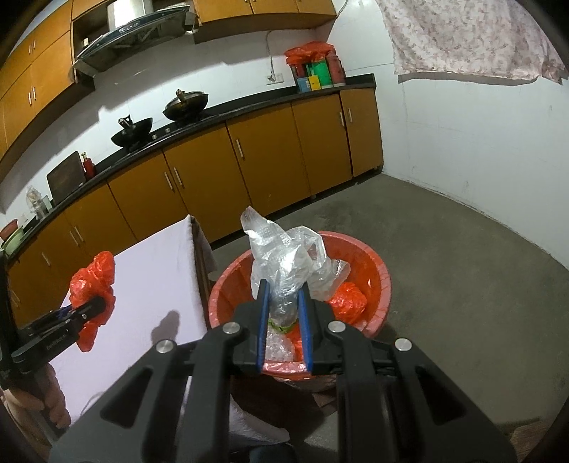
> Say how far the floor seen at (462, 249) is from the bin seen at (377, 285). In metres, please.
0.918 meters.
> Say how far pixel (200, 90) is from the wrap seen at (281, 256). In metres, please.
1.769 meters.
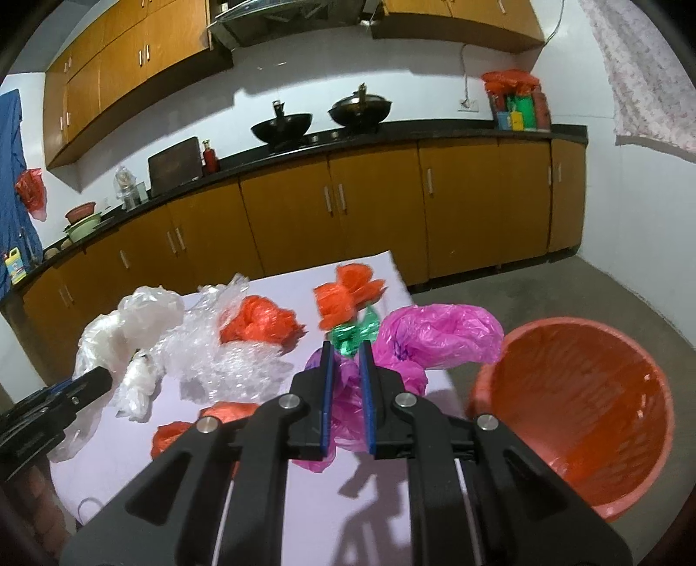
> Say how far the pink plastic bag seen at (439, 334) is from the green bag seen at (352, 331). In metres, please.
0.173 meters.
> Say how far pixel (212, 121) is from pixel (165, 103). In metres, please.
0.439 meters.
